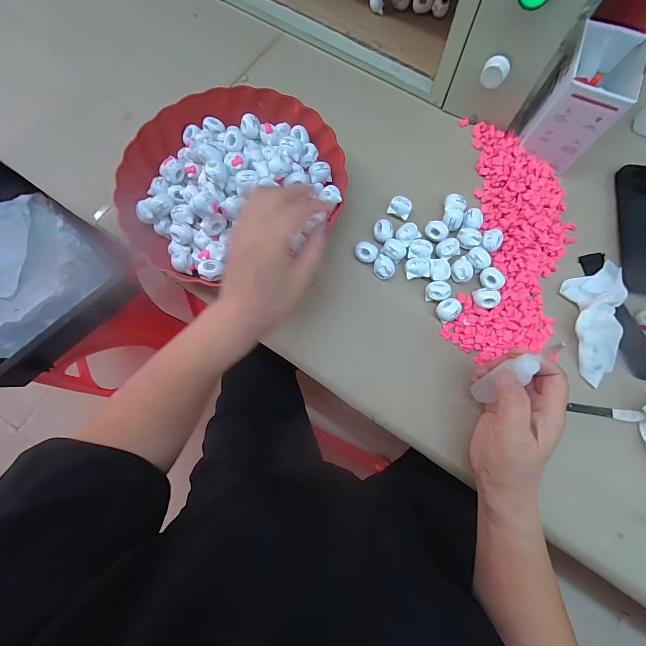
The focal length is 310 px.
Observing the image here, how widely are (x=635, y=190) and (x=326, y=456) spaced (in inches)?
30.13

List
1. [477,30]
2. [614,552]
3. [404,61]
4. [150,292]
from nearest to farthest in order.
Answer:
[614,552], [477,30], [404,61], [150,292]

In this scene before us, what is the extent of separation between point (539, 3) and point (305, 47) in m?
0.288

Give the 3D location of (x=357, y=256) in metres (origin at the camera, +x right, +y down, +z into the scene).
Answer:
(0.039, -0.075, 0.348)

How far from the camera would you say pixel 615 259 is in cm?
35.1

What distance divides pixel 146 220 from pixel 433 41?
435 millimetres

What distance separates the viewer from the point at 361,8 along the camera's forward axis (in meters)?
0.439

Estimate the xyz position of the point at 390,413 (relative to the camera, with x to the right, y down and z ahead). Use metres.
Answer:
(0.069, 0.093, 0.321)

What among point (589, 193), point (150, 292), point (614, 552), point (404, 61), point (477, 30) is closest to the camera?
point (614, 552)

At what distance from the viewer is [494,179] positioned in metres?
0.374

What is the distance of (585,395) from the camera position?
31.5 centimetres

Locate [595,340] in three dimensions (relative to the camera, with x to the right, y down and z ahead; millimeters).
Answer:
(273, 18, 312)

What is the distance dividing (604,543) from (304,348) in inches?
13.22

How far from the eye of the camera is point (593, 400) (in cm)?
31.4

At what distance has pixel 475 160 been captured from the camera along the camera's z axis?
389mm

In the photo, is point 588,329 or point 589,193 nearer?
point 588,329

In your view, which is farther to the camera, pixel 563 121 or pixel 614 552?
pixel 563 121

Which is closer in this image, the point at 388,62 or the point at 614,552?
the point at 614,552

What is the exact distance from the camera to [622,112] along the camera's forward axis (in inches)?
11.70

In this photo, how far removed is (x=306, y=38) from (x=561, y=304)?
0.481 m

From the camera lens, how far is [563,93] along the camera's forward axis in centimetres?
30.9

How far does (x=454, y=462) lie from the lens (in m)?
0.308

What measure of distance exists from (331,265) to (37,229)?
28.54 inches
